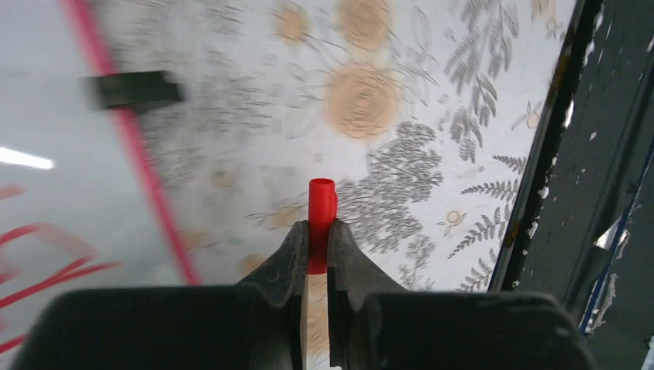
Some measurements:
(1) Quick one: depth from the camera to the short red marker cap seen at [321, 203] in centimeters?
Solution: 13.6 centimetres
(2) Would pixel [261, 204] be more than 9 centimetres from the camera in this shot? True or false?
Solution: True
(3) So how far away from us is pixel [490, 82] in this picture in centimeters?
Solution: 18.7 centimetres
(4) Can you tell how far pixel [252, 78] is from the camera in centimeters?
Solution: 17.4 centimetres
